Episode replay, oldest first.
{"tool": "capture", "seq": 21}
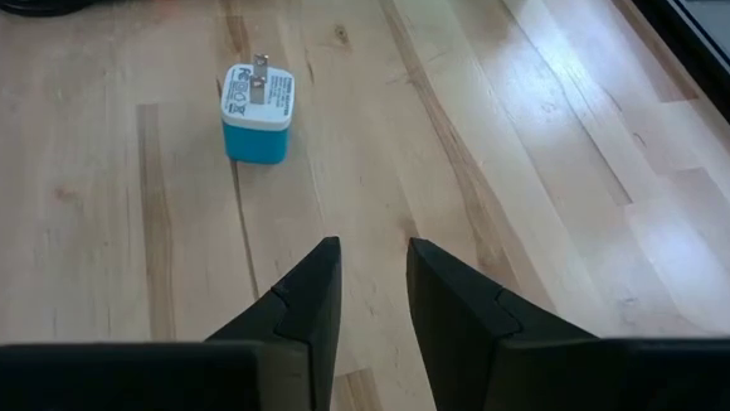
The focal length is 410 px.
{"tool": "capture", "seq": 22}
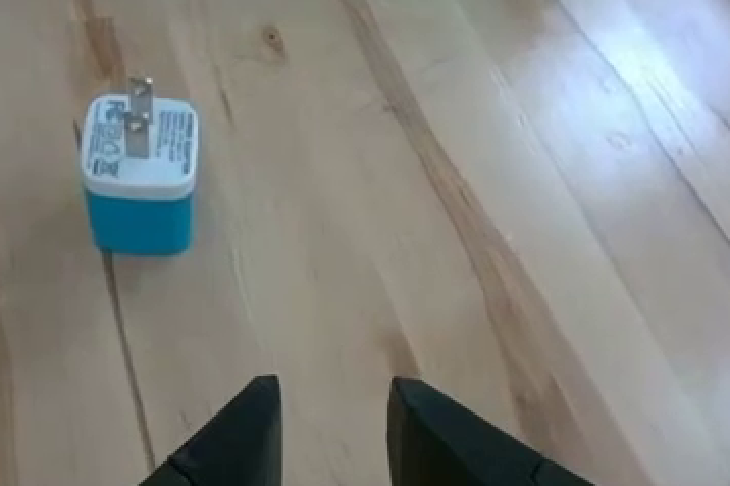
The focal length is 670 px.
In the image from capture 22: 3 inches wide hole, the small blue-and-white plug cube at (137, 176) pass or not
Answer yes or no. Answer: yes
